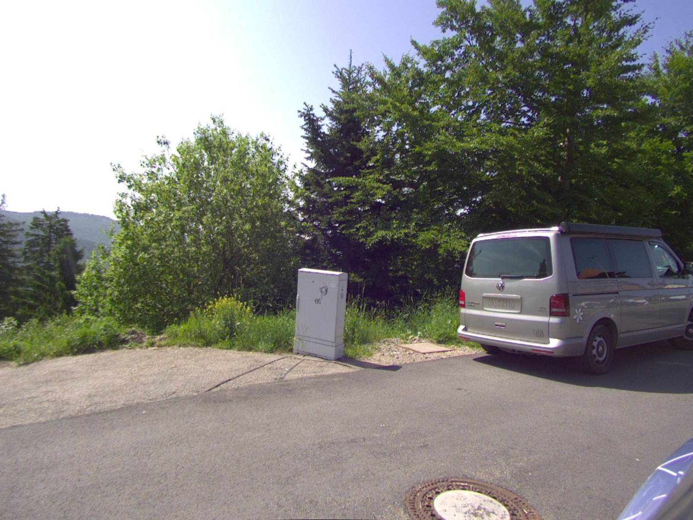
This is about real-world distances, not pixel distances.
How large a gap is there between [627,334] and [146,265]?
10871 mm

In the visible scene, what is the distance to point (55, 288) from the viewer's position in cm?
2881

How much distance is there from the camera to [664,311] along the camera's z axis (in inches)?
268

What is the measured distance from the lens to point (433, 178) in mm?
13131

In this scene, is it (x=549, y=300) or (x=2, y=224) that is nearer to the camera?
(x=549, y=300)

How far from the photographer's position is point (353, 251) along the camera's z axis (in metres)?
15.8

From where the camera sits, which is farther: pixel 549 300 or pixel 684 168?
pixel 684 168

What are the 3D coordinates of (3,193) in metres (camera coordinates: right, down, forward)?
(-39.83, -7.43, 47.93)

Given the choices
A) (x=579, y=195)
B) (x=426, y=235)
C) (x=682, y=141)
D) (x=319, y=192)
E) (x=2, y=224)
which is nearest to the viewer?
(x=426, y=235)

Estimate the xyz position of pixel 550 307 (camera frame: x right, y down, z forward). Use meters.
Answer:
(2.63, 0.58, 5.69)

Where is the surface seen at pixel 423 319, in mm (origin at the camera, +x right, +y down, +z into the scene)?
(1607, 1190, 9133)

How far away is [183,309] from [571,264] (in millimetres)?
11559

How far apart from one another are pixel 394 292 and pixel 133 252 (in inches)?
343

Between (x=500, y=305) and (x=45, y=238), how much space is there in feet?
196

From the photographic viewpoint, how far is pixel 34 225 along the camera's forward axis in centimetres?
4896

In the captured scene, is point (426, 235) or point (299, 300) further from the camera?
point (426, 235)

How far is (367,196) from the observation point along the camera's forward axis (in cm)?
1240

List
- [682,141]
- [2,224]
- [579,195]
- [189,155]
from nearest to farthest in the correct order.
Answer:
1. [189,155]
2. [579,195]
3. [682,141]
4. [2,224]

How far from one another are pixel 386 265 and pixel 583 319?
8.22 meters

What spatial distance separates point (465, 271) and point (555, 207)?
5.52 m

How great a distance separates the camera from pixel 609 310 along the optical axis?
601cm

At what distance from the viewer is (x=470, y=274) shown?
22.8 feet

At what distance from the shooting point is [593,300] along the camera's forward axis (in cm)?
583
